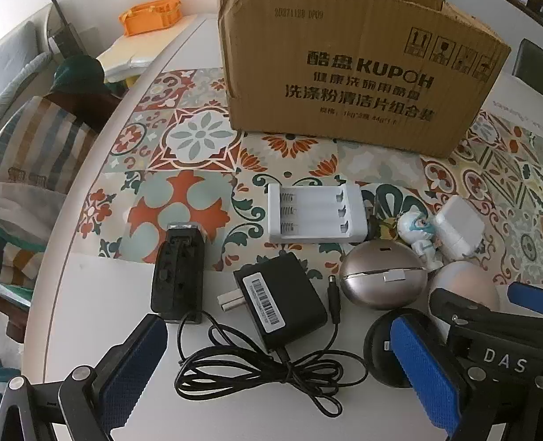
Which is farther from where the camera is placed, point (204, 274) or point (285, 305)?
point (204, 274)

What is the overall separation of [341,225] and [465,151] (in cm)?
21.0

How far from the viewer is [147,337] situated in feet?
0.286

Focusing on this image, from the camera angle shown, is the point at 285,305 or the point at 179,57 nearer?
the point at 285,305

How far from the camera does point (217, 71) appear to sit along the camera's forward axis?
335 mm

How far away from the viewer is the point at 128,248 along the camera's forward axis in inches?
8.05

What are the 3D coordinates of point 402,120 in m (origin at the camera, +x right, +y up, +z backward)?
(0.119, 0.094, -0.216)

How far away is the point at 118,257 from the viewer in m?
0.200

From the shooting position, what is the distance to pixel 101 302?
181 millimetres

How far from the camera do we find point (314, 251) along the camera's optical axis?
0.203m

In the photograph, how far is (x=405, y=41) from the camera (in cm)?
15.0

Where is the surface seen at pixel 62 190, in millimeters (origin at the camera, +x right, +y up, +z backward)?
(-293, 47, -297)

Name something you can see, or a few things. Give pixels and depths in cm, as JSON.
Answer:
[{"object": "black power adapter", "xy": [279, 299], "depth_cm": 15.5}, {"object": "black rectangular charger", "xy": [177, 274], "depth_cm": 15.7}, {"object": "white battery charger", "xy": [314, 213], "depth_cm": 21.2}, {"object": "silver round case", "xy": [384, 281], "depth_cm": 16.0}, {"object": "black round disc", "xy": [384, 354], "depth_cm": 14.1}, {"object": "open cardboard box", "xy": [361, 70], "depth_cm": 18.2}]

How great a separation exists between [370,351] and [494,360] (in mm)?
81

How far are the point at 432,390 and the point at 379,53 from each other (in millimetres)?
209

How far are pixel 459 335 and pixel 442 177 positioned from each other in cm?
20.0

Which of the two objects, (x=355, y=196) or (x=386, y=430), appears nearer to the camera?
(x=386, y=430)

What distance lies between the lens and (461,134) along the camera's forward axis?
21.2cm
